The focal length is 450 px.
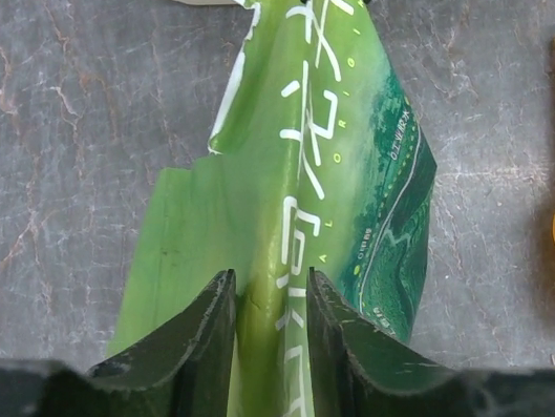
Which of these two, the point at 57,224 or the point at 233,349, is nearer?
the point at 233,349

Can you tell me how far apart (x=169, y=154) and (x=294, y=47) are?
0.802 feet

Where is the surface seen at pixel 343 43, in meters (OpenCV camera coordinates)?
(0.027, -0.068, 0.189)

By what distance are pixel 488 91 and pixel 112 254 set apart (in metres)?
0.322

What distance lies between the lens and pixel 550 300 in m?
0.303

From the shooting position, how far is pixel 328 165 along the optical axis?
182mm

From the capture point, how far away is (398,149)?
0.697ft

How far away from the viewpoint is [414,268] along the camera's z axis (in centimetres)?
25.9

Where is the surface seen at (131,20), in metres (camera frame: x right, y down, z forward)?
(-0.131, -0.169, 0.411)

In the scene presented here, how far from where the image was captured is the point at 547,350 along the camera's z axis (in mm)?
299

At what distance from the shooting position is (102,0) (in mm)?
422

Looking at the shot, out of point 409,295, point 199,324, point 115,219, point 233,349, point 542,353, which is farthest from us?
point 115,219

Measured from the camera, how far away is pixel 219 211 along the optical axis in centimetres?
16.3

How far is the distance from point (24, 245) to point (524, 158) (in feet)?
1.363

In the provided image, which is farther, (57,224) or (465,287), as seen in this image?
(57,224)

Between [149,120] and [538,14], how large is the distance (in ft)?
1.027

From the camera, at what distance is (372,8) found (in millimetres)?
361

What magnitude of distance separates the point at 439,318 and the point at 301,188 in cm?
20.2

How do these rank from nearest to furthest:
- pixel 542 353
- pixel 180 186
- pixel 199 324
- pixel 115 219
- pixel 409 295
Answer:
pixel 199 324 → pixel 180 186 → pixel 409 295 → pixel 542 353 → pixel 115 219

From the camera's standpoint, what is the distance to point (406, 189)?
0.737 feet

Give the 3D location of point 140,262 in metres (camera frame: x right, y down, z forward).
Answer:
(-0.061, 0.024, 0.200)

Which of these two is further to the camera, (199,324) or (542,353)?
(542,353)

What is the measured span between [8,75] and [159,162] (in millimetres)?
188
